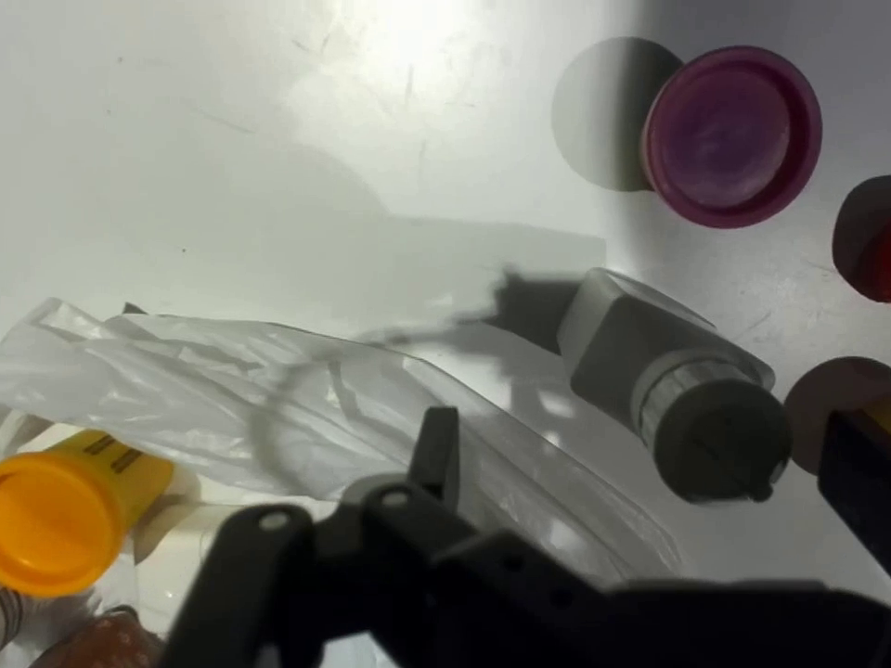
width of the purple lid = 5.0 centimetres
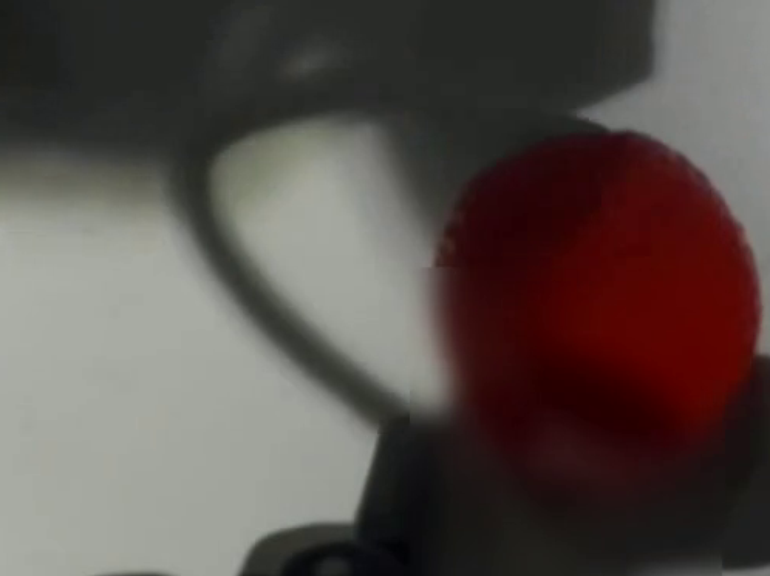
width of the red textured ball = 3.9 centimetres
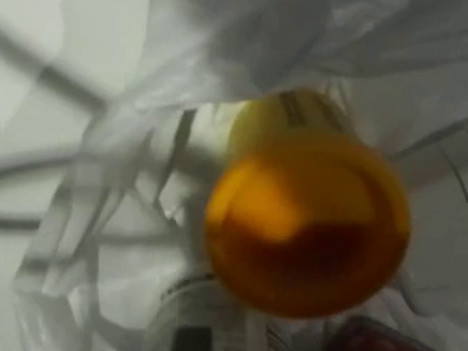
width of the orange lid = 4.9 centimetres
